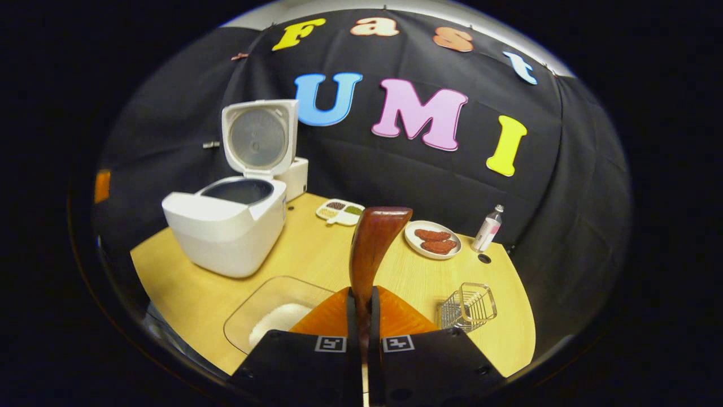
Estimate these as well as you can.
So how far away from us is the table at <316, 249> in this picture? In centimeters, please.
~46 cm
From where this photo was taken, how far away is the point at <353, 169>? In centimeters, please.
~77 cm
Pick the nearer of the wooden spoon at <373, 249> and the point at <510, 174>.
the wooden spoon at <373, 249>
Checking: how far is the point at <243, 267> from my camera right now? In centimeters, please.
~27 cm
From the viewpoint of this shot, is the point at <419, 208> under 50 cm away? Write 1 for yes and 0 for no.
0
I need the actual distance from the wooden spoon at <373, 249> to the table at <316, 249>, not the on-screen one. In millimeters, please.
~393 mm
